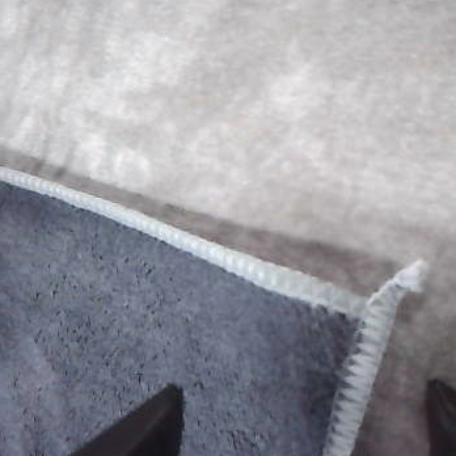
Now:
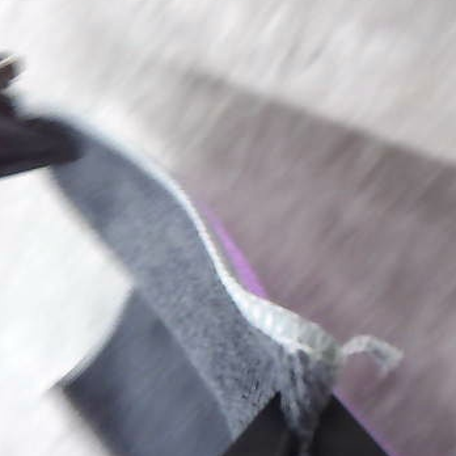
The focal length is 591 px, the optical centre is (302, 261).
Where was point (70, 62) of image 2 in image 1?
out of view
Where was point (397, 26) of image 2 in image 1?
[137, 148]
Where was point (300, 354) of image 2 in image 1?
moved
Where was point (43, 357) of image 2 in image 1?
out of view
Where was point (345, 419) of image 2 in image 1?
on the gripper
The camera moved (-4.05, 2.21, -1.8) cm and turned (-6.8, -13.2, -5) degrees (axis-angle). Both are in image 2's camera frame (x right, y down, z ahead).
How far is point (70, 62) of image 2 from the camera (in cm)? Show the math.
Same point in image 1: out of view, so can't triangulate
Estimated depth: about 49.2 cm
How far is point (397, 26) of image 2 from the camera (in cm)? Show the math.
Same point in image 1: (137, 148)
Lens distortion: small
Corrected for the turn = (137, 148) rotated by (6.8, 13.2, 5) degrees = (288, 70)
Shift in x = 288 - 397 = -109 px
Pixels from centre = 288 - 302 = -14 px
Depth = (focal length * move right - pixels from centre * move ahead) / shift = (591 * (-4.05) - (-14) * (-1.8)) / (-109) = (-2393.55 - 25.2) / (-109) = -2418.75 / (-109) = 22.2 cm
